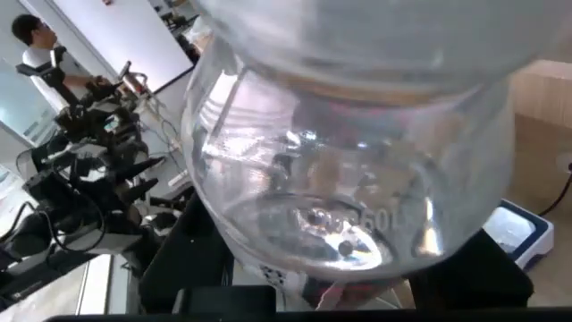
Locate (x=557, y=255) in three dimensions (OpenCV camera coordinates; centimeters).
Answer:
(43.6, 15.3, 46.1)

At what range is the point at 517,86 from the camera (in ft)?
2.02

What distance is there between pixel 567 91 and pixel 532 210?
0.23 metres

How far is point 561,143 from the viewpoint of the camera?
58.2 cm

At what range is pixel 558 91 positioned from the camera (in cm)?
54.9

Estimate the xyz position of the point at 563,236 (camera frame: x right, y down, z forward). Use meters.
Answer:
(0.459, 0.127, 0.474)

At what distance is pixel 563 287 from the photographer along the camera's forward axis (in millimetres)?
430

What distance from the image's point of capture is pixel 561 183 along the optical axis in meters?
0.53

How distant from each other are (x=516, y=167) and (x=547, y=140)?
0.293 feet

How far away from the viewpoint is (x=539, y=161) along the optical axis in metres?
0.58

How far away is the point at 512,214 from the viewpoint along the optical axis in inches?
18.56

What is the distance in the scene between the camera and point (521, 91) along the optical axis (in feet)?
2.03

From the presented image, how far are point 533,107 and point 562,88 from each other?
0.09 metres

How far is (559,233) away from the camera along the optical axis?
1.571 feet

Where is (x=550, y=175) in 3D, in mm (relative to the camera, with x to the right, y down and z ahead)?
(508, 32, 551)

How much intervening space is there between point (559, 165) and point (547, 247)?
0.730 ft
